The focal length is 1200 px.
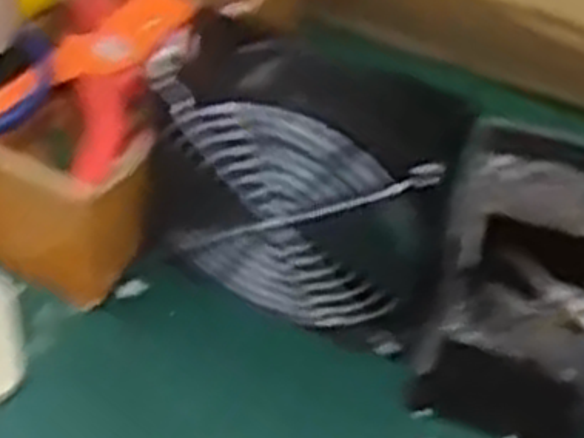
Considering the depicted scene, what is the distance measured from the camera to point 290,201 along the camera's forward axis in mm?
475

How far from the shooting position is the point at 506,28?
56.9 centimetres

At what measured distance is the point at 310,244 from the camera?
18.85 inches

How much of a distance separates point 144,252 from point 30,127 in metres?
0.09

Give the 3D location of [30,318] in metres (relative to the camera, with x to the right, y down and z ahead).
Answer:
(-0.113, 0.043, 0.505)

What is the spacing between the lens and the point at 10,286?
1.683 ft

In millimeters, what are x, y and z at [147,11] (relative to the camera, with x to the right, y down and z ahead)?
(-70, -100, 574)

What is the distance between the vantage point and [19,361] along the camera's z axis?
1.611 feet

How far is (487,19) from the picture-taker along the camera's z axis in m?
0.57

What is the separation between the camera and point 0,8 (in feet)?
1.85

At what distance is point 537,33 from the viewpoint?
0.57m

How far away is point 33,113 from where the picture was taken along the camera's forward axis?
21.37 inches

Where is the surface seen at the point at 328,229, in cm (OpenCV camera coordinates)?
(1.4, 0.4, 47.5)
